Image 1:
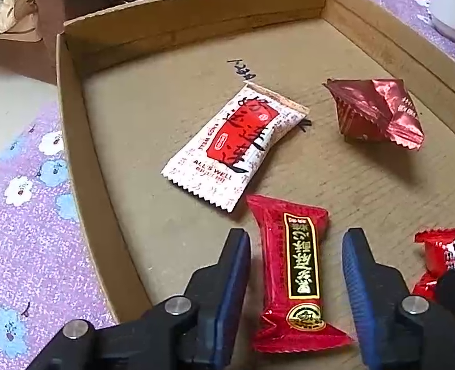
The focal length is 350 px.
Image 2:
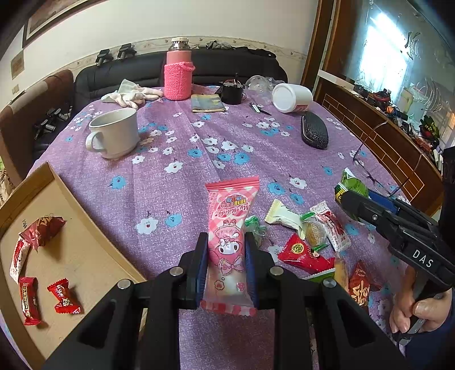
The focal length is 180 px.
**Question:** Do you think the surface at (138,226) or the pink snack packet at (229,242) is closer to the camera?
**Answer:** The pink snack packet at (229,242).

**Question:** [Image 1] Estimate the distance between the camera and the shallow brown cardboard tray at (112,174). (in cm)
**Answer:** Roughly 16.7 cm.

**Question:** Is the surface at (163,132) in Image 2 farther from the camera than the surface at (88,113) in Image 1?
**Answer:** Yes.

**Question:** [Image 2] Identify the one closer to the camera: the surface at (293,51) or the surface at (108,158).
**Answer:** The surface at (108,158).

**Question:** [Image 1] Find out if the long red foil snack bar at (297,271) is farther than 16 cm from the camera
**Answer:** No.

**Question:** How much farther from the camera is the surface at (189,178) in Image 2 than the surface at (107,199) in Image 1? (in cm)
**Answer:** 7.8 cm.

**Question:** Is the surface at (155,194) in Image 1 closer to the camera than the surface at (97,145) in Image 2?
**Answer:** Yes.

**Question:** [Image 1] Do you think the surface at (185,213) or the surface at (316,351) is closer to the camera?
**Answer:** The surface at (316,351).

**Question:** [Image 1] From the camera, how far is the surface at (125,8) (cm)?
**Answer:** Roughly 18.7 cm.

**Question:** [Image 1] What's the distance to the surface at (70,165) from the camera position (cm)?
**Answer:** Roughly 12.6 cm.

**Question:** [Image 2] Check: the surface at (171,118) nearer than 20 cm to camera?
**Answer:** No.

